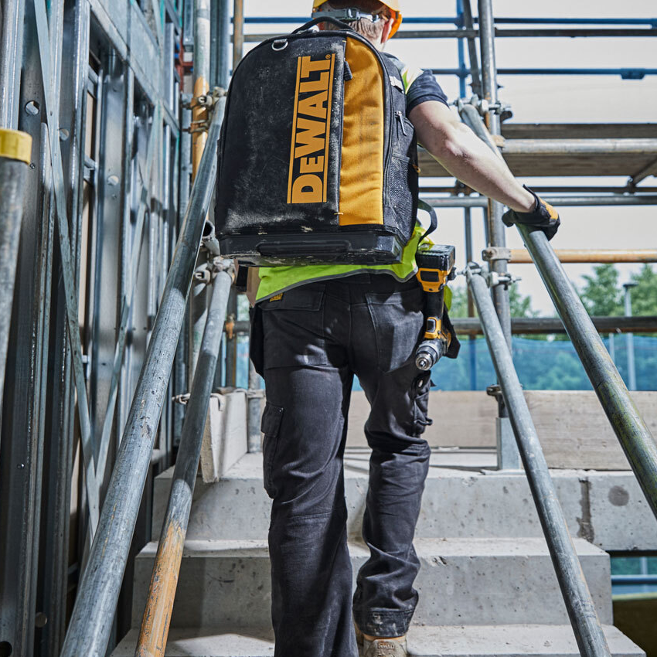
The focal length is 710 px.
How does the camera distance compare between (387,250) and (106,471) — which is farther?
(106,471)

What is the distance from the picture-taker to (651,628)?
5687 millimetres

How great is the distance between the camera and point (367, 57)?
5.47ft

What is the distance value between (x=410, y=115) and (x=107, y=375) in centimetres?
166

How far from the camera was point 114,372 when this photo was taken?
114 inches

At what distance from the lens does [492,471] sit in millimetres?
2864

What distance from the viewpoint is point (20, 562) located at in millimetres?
2011

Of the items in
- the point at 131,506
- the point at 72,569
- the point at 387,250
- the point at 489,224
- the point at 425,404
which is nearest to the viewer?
the point at 131,506

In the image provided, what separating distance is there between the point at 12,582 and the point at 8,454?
14.1 inches

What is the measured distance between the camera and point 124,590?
275cm

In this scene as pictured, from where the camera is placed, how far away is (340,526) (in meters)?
1.75

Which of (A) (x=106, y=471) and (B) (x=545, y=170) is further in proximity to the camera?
(B) (x=545, y=170)

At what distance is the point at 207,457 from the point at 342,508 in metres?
0.91

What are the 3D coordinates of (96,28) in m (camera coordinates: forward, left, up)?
(2.79, 0.90, 1.15)

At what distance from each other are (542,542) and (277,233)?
160cm

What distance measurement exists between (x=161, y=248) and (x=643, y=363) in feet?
28.6

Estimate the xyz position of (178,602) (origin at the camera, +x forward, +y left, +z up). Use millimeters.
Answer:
(2343, 501, -913)

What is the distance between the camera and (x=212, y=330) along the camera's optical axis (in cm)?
240

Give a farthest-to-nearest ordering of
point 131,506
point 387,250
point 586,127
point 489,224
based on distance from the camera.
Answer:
point 586,127 → point 489,224 → point 387,250 → point 131,506

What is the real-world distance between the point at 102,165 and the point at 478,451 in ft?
8.99

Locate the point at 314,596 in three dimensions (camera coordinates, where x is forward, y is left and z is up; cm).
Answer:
(165, 3, -63)

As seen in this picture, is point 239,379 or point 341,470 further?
point 239,379

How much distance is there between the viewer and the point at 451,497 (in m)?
2.66
